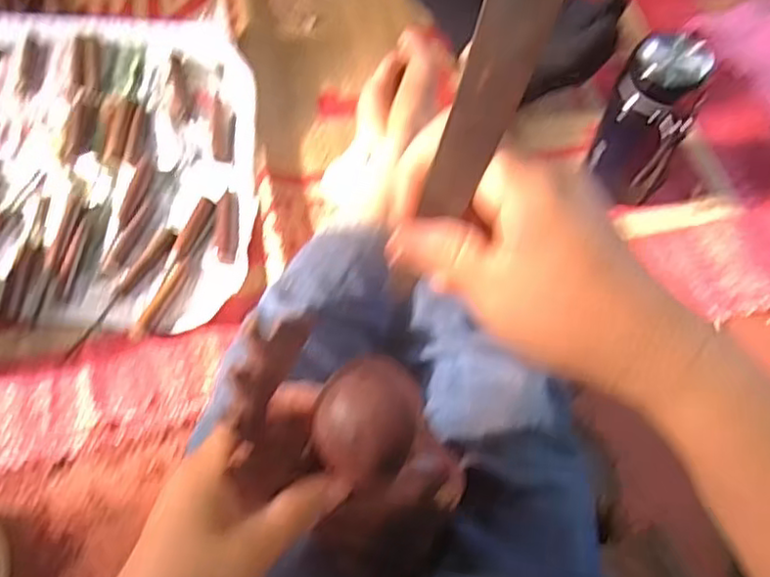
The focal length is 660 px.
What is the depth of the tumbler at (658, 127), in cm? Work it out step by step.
Endpoints: (696, 33), (611, 202)
True size: about 22.2 cm
Size in pixels = sqrt((696 - 611)^2 + (202 - 33)^2) = 189 px
Distance = focal length * true size / size in pixels = 660 * 22.2 / 189 = 77.5 cm
